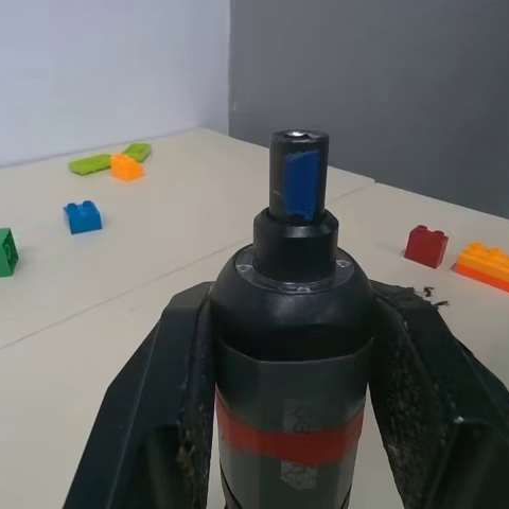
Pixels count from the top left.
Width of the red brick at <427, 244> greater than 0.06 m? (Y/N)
N
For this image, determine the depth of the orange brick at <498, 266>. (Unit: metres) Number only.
0.346
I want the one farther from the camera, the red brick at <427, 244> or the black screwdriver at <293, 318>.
red brick
